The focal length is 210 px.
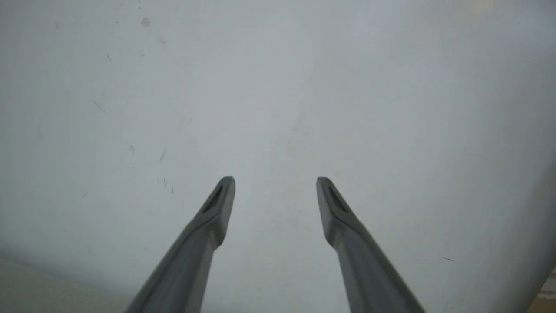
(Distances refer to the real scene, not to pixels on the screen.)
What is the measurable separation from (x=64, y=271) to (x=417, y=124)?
84.1cm

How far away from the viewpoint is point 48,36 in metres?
0.369

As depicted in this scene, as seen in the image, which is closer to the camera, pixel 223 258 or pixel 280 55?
pixel 280 55

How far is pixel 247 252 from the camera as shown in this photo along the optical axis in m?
0.467

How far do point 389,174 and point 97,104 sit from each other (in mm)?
587

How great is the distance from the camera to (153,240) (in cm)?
45.9

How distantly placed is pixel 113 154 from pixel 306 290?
0.507m

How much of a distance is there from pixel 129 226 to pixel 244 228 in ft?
0.812

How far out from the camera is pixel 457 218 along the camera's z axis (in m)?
0.452

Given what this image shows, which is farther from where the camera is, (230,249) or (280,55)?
(230,249)

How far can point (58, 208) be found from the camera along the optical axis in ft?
1.449

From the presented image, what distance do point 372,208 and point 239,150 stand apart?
300mm

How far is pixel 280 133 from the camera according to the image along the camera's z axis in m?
0.411

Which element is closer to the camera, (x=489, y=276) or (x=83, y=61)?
(x=83, y=61)

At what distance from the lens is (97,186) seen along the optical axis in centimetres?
43.1

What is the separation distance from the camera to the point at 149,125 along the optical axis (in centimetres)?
40.5

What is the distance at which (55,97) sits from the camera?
39.2 centimetres

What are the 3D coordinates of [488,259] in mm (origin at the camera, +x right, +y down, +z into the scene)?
(494, 245, 474)

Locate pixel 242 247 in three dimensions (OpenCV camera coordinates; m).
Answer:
(-0.075, 0.201, 0.464)

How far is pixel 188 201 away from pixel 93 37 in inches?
13.75

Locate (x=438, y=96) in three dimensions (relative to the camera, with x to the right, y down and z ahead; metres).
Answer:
(0.302, -0.110, 0.393)
